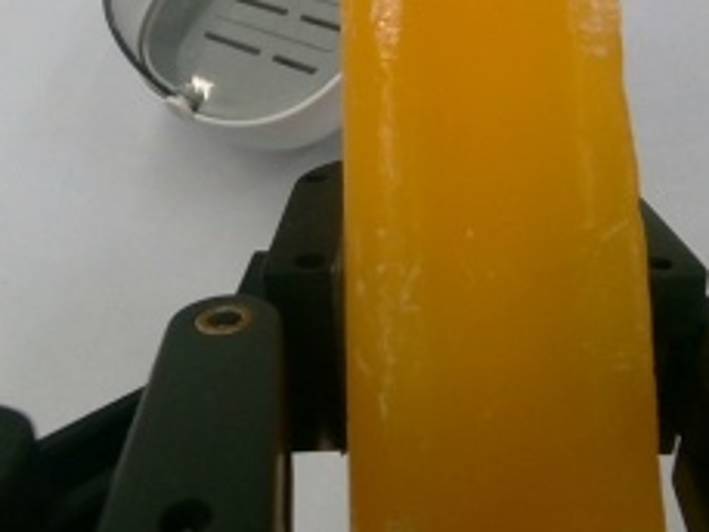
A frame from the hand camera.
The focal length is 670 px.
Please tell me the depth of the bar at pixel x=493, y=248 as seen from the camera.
7.3 centimetres.
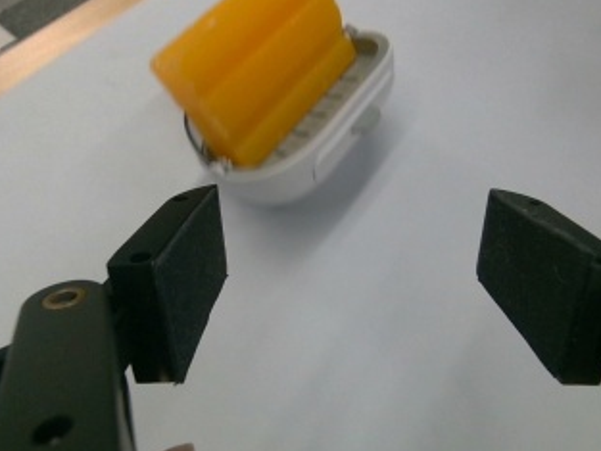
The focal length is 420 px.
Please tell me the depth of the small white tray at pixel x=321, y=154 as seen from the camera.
22.3 centimetres.
